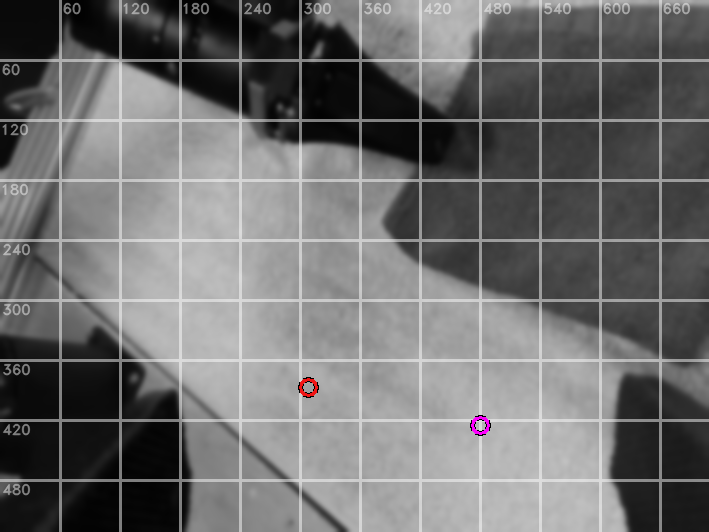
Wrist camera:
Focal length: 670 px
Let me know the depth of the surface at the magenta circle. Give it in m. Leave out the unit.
0.343
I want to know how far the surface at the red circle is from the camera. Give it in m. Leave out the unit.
0.412
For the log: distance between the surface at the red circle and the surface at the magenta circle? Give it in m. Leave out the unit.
0.116
